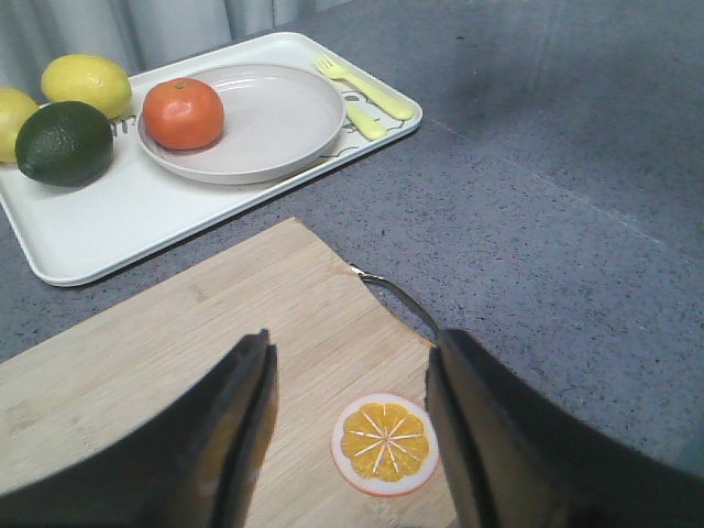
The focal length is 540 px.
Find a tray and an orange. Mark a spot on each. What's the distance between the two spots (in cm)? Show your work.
Tray: at (81, 233), depth: about 43.7 cm
Orange: at (182, 109), depth: about 47.6 cm
Gap in the image plane: about 12.9 cm
Depth gap = 47.6 - 43.7 = 3.9 cm
Distance = sqrt(gap in the image plane^2 + depth gap^2) = sqrt(12.9^2 + 3.9^2) = 13.5 cm
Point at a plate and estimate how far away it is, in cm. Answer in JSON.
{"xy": [284, 112], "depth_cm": 56.8}
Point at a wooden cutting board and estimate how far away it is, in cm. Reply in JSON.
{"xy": [94, 382], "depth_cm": 32.8}
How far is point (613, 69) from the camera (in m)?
0.63
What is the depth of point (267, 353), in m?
0.12
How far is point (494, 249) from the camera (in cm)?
42.5
